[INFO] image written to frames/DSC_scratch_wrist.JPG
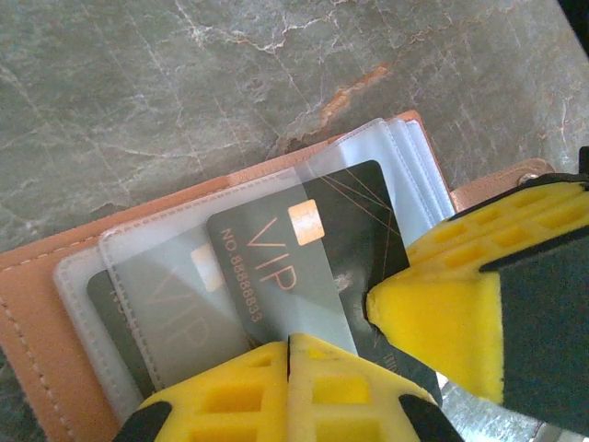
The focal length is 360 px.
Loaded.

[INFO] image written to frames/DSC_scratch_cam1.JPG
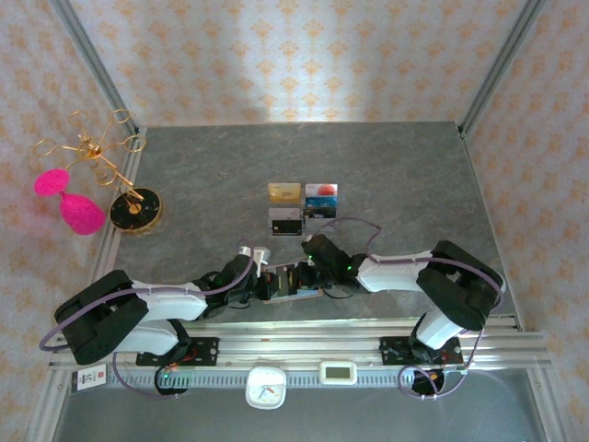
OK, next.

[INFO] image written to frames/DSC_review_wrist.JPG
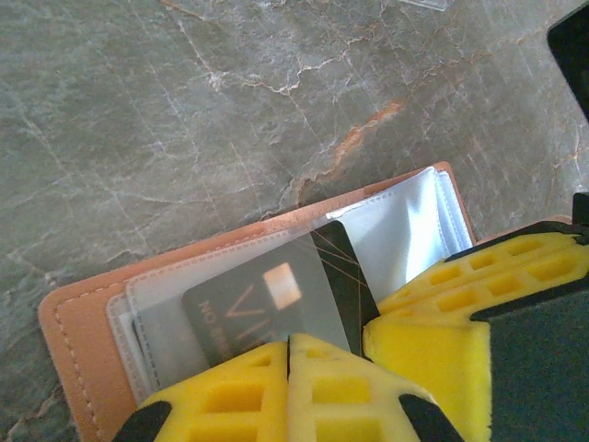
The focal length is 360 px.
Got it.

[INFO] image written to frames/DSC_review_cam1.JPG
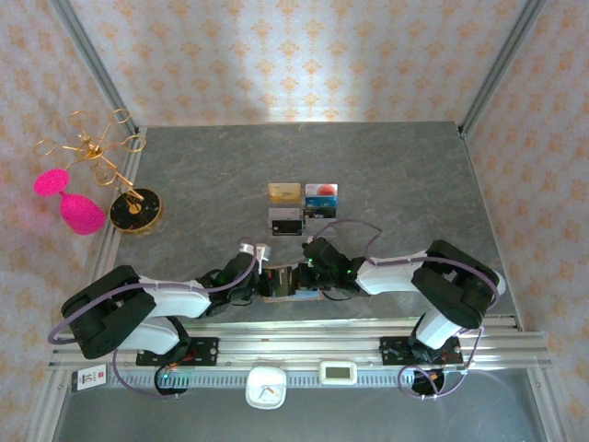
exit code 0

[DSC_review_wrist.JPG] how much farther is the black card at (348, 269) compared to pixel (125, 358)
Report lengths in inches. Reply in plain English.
1.3 inches, approximately.

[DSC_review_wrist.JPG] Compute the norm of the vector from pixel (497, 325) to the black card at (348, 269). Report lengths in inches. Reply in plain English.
That's roughly 1.8 inches.

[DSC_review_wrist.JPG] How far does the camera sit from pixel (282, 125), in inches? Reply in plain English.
About 4.8 inches.

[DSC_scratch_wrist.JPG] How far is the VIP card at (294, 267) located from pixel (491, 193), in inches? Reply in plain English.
~5.7 inches

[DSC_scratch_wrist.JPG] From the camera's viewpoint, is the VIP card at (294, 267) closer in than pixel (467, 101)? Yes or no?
Yes

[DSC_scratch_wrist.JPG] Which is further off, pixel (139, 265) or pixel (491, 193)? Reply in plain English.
Pixel (491, 193) is further away.

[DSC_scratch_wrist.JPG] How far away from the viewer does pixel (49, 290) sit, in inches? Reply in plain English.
Around 3.0 inches.

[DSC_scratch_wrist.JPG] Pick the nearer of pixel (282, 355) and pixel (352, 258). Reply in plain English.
Pixel (282, 355) sits closer.

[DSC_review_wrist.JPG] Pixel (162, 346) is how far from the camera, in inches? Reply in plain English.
I'd estimate 3.3 inches.

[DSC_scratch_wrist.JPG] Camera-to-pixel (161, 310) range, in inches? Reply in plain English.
Around 3.2 inches.

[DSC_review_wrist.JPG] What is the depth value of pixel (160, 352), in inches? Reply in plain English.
I'd estimate 3.3 inches.

